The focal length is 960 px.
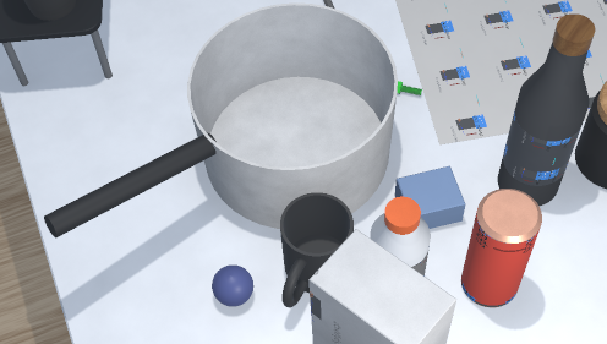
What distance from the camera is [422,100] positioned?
1043 mm

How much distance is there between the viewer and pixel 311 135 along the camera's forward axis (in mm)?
1019

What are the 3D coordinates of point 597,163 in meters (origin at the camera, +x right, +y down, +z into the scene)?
(0.283, -0.008, 0.947)

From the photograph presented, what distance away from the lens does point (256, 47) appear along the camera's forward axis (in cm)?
100.8

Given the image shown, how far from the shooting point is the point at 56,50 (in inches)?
43.36

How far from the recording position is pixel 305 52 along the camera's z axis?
1.027 meters

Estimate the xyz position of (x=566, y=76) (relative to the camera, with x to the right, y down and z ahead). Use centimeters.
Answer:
(21.7, -7.9, 81.7)

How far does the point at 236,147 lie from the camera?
101.4cm

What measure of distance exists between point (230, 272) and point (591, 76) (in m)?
0.451

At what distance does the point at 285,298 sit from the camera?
864mm

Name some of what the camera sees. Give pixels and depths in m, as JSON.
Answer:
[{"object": "box", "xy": [379, 327], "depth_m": 0.706}, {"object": "bottle", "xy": [548, 114], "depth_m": 0.846}]

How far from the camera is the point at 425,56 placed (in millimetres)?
1075

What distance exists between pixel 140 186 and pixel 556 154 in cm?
37.8
